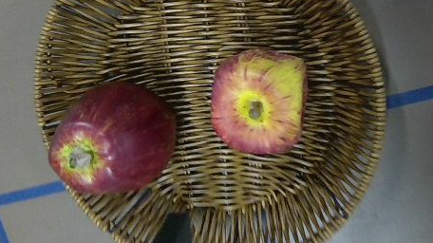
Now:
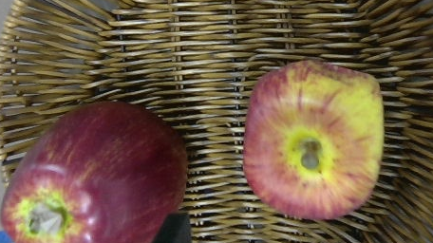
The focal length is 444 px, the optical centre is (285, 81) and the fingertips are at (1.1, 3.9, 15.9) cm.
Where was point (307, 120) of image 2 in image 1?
[250, 86]
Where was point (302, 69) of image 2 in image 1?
[249, 54]
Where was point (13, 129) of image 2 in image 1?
[49, 104]
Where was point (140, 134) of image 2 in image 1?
[141, 102]
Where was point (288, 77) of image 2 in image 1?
[239, 59]
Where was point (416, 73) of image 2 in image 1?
[335, 56]
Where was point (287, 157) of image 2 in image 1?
[239, 112]
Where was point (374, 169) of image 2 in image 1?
[296, 117]
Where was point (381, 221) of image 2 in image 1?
[318, 165]
